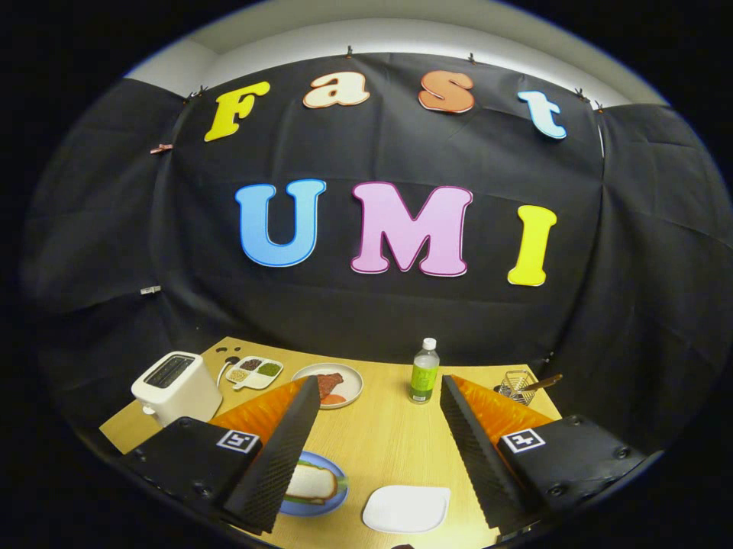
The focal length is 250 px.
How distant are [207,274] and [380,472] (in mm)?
965

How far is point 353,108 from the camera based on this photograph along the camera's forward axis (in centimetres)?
65.8

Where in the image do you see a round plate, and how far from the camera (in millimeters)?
(345, 388), 620 millimeters

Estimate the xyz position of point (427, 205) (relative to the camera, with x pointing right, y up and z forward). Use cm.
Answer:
(17.4, 23.4, 69.4)

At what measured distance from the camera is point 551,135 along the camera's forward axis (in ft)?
1.890

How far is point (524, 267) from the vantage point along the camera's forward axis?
2.287 ft

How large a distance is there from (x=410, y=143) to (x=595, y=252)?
2.616 feet

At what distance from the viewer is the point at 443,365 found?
2.656 ft

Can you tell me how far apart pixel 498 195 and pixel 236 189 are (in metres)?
0.884

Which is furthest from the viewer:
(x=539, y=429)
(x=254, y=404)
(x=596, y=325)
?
(x=596, y=325)

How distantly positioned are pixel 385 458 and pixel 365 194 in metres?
0.776

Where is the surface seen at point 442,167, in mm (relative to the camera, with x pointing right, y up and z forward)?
(221, 374, 666)

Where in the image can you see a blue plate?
[328,508]

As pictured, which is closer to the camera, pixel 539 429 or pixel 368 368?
pixel 539 429

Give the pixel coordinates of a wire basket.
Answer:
(518, 386)

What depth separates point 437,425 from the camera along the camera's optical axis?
1.521 ft

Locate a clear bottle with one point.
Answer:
[424, 373]

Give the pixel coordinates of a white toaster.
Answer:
(176,387)

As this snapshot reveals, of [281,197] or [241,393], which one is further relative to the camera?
[281,197]

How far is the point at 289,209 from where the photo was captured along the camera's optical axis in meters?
0.759

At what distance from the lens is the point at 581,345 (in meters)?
0.665

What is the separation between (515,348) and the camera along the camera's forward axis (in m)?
0.763

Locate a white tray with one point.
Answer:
(406, 508)
